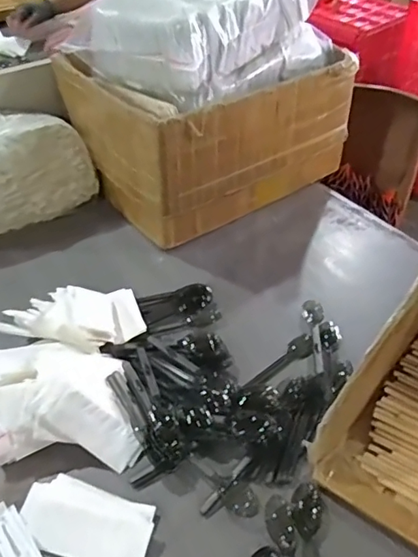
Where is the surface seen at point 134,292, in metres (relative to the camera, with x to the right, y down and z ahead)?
(-0.105, 0.020, 0.724)

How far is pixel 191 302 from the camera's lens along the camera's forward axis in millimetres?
677

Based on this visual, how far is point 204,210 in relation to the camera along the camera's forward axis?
77.2 cm

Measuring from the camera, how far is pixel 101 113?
0.735m

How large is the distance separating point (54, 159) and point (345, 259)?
1.583 feet

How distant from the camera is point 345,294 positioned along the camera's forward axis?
0.772 m

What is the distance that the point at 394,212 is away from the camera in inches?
62.17

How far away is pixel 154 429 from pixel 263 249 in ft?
1.180

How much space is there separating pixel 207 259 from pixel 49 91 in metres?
0.383

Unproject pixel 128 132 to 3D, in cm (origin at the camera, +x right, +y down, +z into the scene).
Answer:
(-10.7, -19.6, 67.9)

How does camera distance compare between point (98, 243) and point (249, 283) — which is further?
point (98, 243)

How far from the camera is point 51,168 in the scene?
0.794 metres

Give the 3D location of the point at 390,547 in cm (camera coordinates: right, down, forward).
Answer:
(17.0, 25.1, 47.5)

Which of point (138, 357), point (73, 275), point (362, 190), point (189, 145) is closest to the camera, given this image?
point (138, 357)

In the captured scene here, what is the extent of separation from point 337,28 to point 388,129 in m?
0.413

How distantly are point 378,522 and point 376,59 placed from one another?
1.739 meters

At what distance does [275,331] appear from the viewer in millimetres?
668

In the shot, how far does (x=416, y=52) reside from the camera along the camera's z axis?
1726mm

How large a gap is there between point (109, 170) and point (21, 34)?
830mm

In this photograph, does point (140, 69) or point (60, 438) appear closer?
point (60, 438)

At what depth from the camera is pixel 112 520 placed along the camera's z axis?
0.478m

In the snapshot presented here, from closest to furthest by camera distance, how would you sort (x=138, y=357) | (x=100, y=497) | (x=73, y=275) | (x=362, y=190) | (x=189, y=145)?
1. (x=100, y=497)
2. (x=138, y=357)
3. (x=189, y=145)
4. (x=73, y=275)
5. (x=362, y=190)
